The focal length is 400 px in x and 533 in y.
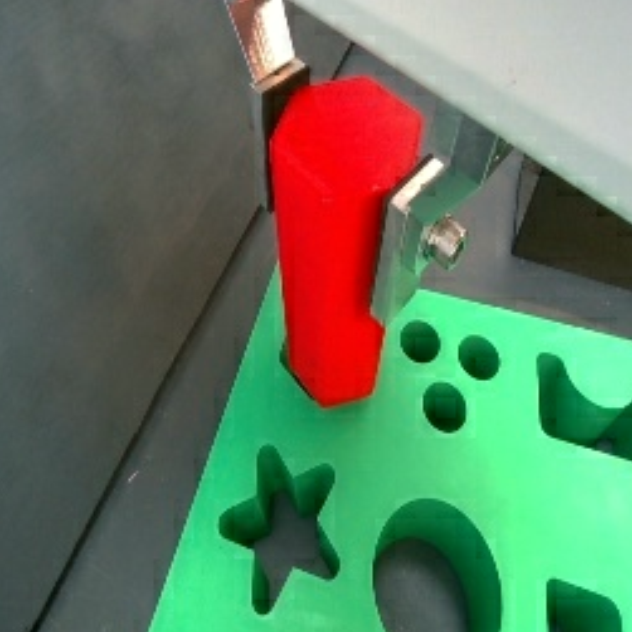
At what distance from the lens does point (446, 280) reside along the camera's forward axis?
30.7cm

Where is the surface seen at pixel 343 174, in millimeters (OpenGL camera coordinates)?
(8, 30, -111)

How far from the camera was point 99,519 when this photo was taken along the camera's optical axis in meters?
0.23

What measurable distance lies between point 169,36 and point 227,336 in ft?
0.60

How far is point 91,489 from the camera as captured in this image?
0.745 ft

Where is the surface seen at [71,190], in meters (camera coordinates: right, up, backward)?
(-0.153, 0.059, -0.243)

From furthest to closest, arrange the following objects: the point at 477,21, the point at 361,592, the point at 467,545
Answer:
the point at 467,545, the point at 361,592, the point at 477,21

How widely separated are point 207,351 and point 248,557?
0.14m

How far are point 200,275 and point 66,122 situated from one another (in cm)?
11.2

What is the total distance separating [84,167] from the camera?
250 mm

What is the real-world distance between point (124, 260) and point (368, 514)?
196mm

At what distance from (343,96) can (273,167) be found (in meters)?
0.03

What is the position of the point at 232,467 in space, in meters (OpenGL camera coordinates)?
(-0.041, -0.055, -0.191)

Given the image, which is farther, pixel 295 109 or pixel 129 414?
pixel 129 414

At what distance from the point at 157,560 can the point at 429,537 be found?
0.15m

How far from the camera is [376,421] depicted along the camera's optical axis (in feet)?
0.66

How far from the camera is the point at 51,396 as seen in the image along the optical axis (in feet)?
0.72

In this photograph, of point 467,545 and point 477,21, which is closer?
point 477,21

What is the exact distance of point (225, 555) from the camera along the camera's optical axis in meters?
0.17

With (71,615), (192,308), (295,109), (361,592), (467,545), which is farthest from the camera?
(192,308)

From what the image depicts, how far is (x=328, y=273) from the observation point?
12.7 centimetres

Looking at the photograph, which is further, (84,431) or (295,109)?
(84,431)

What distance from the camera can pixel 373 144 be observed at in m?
0.12
